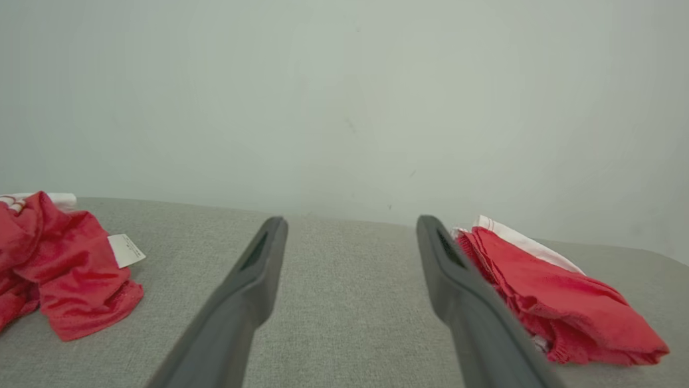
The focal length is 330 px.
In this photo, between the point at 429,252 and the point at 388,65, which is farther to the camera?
the point at 388,65

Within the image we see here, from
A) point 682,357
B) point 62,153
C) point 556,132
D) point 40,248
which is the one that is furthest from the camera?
point 556,132

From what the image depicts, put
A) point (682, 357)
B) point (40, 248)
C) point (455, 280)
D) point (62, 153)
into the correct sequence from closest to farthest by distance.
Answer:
1. point (455, 280)
2. point (40, 248)
3. point (682, 357)
4. point (62, 153)

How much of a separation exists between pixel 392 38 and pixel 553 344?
51.4 cm

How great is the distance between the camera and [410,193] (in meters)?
0.727

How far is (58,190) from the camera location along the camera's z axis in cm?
60.0

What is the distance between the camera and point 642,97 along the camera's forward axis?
2.332ft

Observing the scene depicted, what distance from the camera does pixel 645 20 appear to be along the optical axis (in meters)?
0.634

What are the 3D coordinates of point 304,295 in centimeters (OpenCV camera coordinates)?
(-3.4, 8.5, 28.0)

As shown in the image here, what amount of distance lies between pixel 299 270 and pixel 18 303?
0.201 m

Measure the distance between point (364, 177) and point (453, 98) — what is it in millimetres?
236

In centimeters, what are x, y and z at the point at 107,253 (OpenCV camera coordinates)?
(-16.7, 4.2, 23.0)

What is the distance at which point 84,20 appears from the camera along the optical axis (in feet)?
1.595

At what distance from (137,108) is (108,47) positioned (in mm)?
105

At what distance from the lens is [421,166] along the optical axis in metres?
0.700

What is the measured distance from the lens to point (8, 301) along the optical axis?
20.2 cm

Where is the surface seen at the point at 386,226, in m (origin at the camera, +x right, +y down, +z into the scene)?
(0.055, 0.044, 0.444)

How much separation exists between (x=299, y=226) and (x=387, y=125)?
0.334 metres

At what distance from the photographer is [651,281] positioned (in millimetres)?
453

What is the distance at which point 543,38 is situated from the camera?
2.028 feet

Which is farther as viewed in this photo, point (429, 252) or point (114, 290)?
point (114, 290)

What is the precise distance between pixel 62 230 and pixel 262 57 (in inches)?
16.75
